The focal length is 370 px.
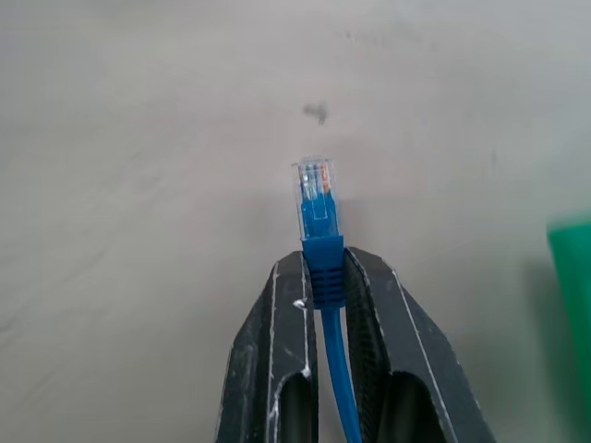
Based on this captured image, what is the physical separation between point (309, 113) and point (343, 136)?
15mm

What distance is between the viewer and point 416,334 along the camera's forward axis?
0.211 feet

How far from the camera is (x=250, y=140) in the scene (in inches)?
5.16

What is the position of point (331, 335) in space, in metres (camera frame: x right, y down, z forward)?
(0.011, 0.031, 0.098)

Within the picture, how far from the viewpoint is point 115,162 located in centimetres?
12.4

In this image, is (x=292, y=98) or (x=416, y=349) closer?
(x=416, y=349)

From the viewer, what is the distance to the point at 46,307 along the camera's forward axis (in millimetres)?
109

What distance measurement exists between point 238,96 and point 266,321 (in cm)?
9.6

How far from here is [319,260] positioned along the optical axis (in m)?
0.09

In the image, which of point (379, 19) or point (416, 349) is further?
point (379, 19)

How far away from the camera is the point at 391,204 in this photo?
0.422 feet

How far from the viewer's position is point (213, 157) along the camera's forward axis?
0.13m

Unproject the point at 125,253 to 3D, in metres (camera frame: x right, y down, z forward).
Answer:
(-0.053, 0.010, 0.116)

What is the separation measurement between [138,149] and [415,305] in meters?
0.10

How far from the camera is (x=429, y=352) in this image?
0.203 feet

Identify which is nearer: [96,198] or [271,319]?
[271,319]

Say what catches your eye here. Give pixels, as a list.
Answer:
- cable (320, 242)
